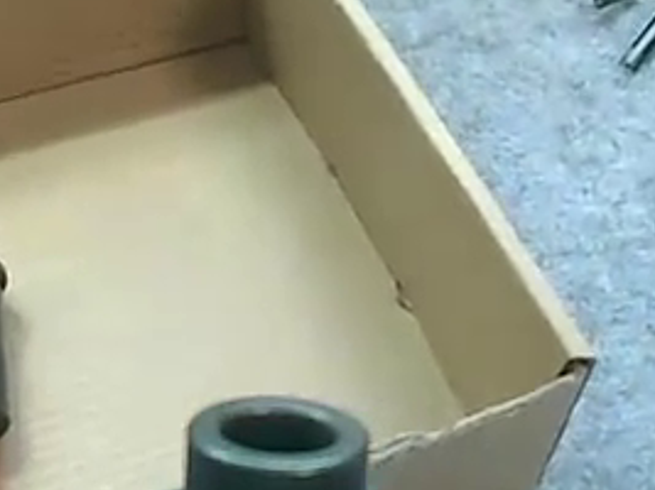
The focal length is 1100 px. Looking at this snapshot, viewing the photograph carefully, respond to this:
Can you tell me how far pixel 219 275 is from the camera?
0.257 m

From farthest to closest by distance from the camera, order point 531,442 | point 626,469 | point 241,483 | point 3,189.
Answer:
point 3,189 > point 626,469 > point 531,442 > point 241,483

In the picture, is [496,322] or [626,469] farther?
[626,469]

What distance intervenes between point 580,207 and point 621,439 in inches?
2.61

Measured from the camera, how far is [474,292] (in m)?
0.218

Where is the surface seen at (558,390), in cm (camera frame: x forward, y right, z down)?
(18.8, 3.9, 2.5)

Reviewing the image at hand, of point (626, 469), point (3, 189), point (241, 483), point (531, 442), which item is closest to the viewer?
point (241, 483)

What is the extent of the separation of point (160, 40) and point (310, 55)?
0.048m

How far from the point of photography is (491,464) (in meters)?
0.199

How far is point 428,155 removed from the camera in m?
0.222

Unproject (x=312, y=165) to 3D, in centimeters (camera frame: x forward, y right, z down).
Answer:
(28.0, -0.4, -2.0)

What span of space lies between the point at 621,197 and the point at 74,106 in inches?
5.58

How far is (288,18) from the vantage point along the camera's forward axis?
274 mm

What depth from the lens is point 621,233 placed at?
273 millimetres

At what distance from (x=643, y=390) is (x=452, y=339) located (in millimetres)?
47

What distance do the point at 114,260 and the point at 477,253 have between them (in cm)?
9.1

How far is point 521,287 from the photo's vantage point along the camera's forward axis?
0.651 ft

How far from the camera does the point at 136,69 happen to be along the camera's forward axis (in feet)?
0.980

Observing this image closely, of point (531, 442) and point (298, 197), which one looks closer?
point (531, 442)

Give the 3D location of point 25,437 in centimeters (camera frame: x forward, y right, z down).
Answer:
(22.7, -6.3, 4.0)

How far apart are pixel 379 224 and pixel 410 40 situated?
0.078 m

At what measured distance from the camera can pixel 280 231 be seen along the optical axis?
26.6 centimetres

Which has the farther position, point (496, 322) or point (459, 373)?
point (459, 373)
